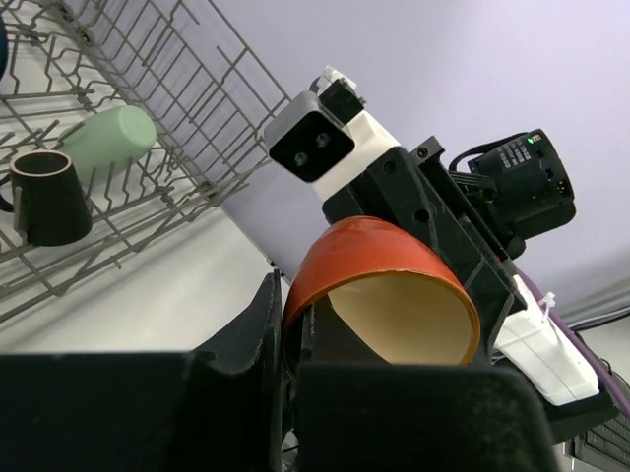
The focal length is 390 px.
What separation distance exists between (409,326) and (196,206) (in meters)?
0.567

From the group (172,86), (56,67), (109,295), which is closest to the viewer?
(109,295)

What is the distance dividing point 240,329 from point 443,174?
0.538 feet

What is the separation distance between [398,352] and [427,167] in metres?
0.112

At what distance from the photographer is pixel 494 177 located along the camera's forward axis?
26.0 centimetres

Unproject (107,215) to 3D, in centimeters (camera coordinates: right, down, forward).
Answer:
(-26.8, -3.0, 49.9)

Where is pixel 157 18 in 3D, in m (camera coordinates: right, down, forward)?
(-0.253, -0.359, 0.621)

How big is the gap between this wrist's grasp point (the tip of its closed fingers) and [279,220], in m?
0.601

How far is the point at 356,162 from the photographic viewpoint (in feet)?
0.764

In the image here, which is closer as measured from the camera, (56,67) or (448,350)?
(448,350)

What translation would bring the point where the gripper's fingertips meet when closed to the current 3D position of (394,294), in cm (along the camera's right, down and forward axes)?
(3.9, 0.5, 0.7)

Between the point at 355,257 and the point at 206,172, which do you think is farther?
the point at 206,172

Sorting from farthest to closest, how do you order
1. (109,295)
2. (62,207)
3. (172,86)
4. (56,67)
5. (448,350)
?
(172,86)
(56,67)
(109,295)
(62,207)
(448,350)

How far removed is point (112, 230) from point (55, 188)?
0.152 metres

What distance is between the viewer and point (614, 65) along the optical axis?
0.489 m

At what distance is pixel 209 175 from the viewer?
2.293 ft

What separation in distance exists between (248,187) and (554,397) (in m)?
0.565

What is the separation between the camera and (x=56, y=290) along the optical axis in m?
0.417

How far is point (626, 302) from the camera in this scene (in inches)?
24.49

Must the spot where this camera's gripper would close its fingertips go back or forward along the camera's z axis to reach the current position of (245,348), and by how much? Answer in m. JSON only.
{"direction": "back", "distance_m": 0.069}

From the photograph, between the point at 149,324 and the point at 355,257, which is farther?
the point at 149,324

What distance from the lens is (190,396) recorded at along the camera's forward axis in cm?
3.7

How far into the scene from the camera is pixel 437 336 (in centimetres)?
14.5

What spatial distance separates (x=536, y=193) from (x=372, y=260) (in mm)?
191

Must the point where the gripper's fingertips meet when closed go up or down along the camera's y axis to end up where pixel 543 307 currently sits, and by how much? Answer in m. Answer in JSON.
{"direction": "down", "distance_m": 0.047}

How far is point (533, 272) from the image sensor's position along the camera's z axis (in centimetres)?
65.4

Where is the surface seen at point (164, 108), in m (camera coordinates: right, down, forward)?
(-0.264, -0.231, 0.679)
